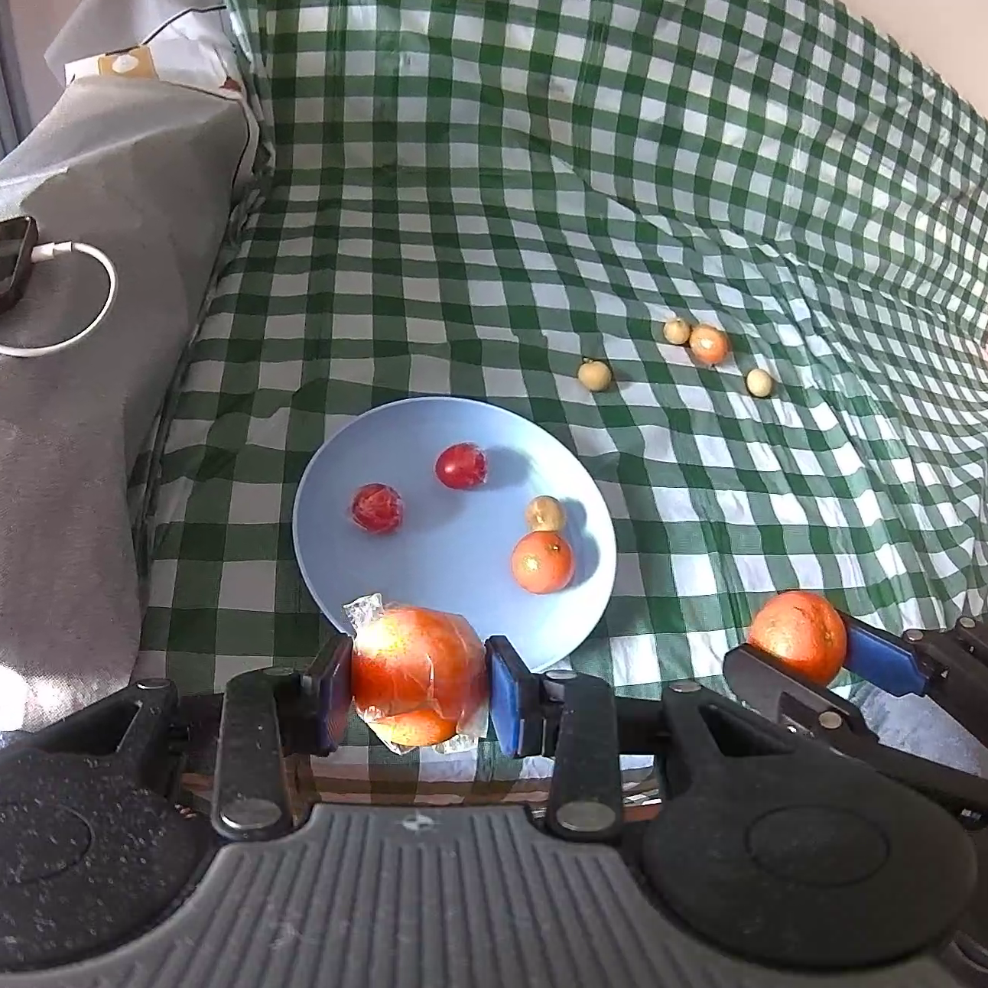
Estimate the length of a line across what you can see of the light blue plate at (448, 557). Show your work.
True size ≈ 19.7 cm
Opposite edges: (297, 493), (616, 558)
Apparent size = √((616 - 297)² + (558 - 493)²) = 326 px
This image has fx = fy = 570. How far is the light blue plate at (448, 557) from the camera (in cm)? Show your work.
Depth = focal length × true size / apparent size = 570 × 19.7 / 326 = 34.4 cm
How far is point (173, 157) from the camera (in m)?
0.33
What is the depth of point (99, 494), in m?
0.24
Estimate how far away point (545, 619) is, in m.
0.33
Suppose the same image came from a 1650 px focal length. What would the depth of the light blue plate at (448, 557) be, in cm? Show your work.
Depth = focal length × true size / apparent size = 1650 × 19.7 / 326 = 99.7 cm
